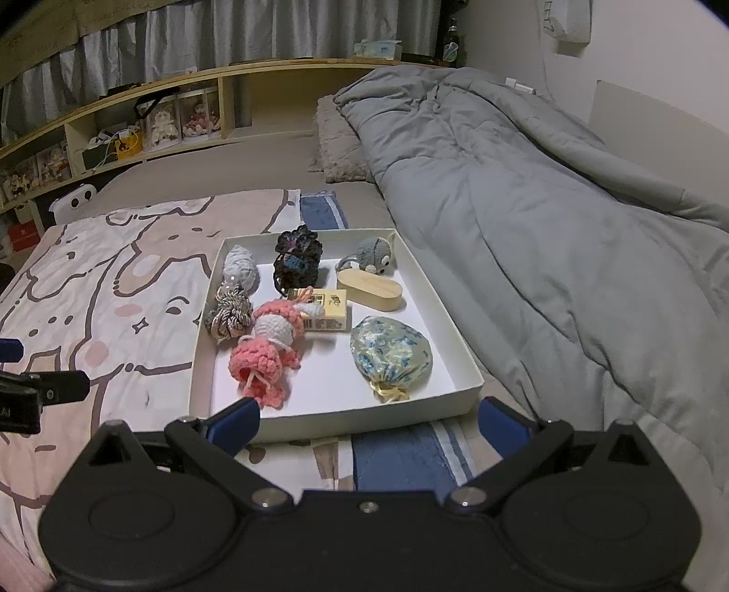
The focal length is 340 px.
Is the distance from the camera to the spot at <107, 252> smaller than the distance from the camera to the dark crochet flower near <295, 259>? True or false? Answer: False
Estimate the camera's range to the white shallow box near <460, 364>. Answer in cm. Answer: 34.5 cm
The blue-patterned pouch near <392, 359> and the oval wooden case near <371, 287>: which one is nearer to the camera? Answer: The blue-patterned pouch
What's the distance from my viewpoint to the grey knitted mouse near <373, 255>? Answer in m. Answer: 0.484 m
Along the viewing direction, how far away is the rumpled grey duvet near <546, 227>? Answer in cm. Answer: 37.2 cm
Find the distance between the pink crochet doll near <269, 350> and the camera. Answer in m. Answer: 0.311 m
